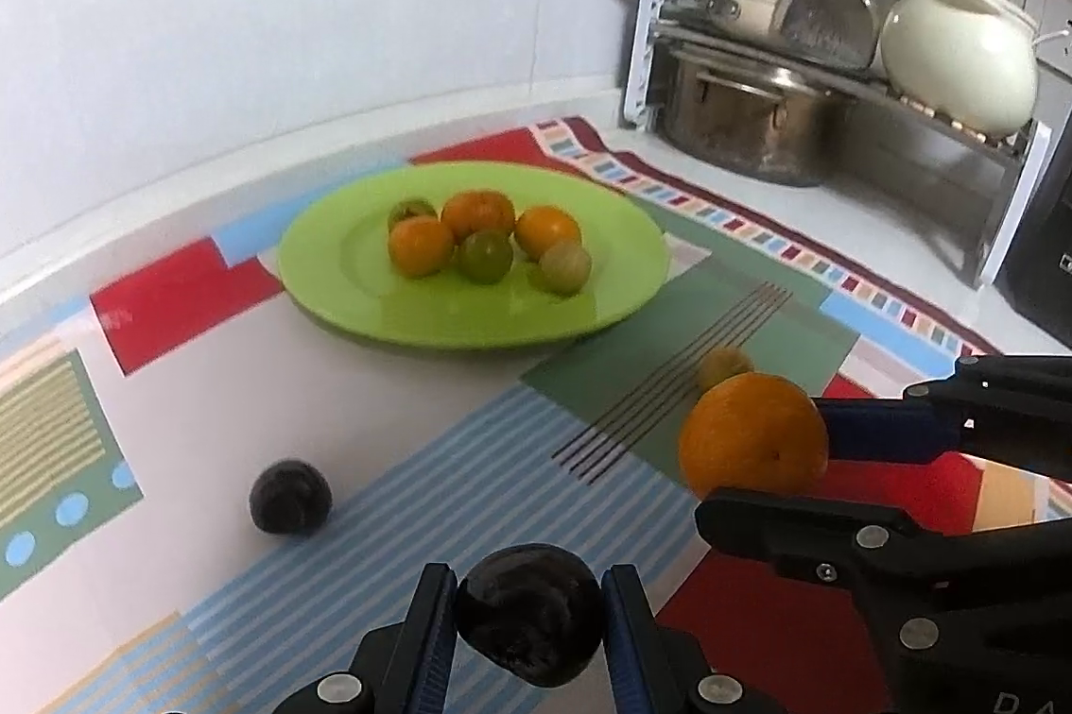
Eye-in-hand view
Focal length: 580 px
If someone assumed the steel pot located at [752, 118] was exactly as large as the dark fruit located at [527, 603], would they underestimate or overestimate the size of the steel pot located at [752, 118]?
underestimate
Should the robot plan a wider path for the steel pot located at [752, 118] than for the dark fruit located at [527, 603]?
yes
